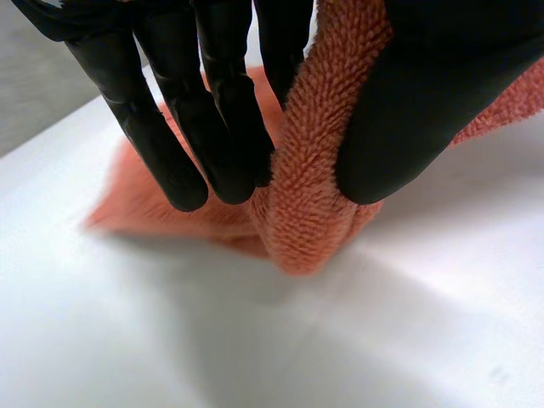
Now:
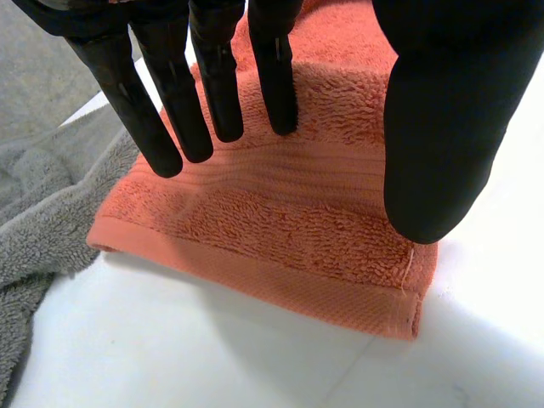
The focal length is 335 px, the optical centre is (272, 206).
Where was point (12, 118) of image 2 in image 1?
out of view
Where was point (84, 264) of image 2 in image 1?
out of view
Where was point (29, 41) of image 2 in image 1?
out of view
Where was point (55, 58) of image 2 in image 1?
out of view
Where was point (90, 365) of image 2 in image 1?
out of view
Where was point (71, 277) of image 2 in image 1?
out of view
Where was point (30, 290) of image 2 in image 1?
out of view
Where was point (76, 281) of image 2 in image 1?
out of view
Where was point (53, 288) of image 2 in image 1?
out of view
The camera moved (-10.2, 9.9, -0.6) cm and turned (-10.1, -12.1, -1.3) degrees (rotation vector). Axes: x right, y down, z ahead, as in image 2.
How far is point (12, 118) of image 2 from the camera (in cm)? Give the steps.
In image 1: out of view, so can't triangulate
Depth by eye ~ 46.1 cm
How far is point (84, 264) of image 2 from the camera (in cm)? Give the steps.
In image 1: out of view, so can't triangulate
Depth by eye ~ 20.5 cm
